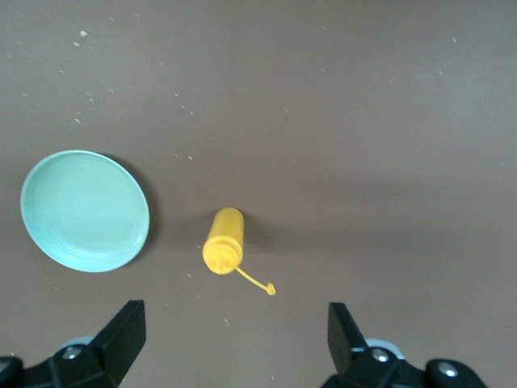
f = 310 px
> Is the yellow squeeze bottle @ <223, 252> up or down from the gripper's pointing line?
It's down in the gripper's frame.
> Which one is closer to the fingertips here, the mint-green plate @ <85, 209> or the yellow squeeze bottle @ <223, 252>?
The yellow squeeze bottle is closer.
